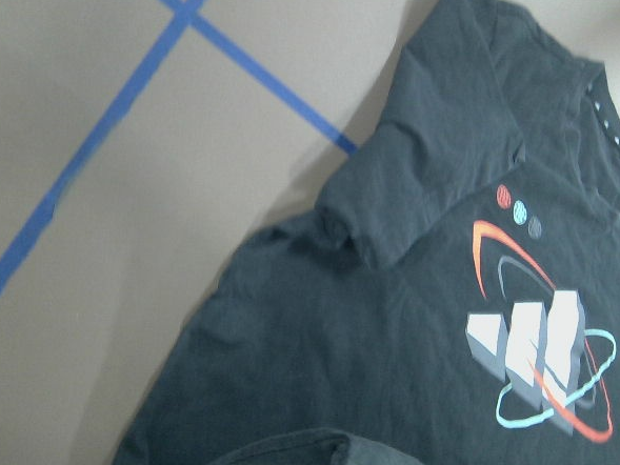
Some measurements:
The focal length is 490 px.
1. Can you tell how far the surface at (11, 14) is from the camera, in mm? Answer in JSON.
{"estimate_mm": 262}
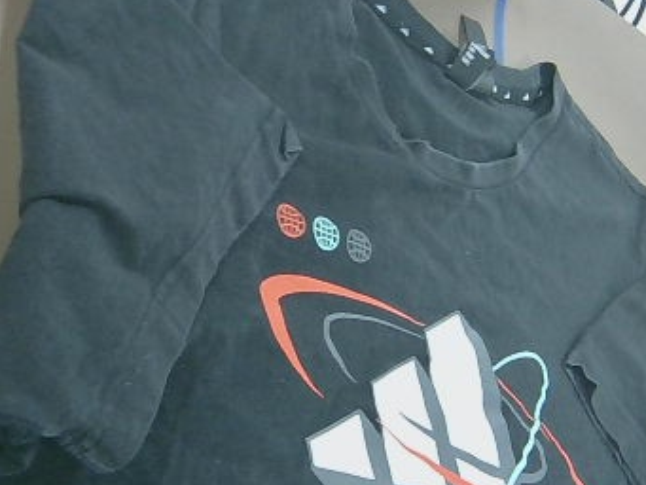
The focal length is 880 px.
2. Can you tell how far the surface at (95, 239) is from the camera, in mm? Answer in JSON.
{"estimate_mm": 321}
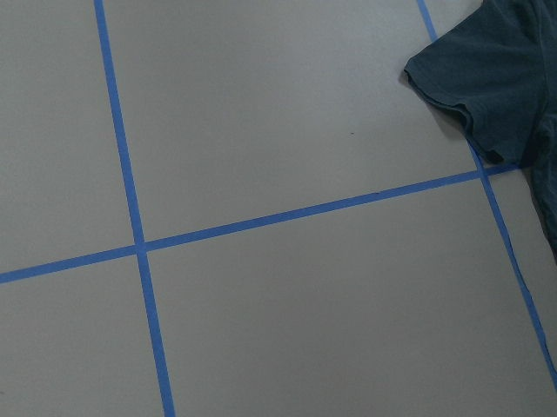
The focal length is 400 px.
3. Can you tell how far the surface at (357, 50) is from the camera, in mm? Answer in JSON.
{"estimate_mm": 504}
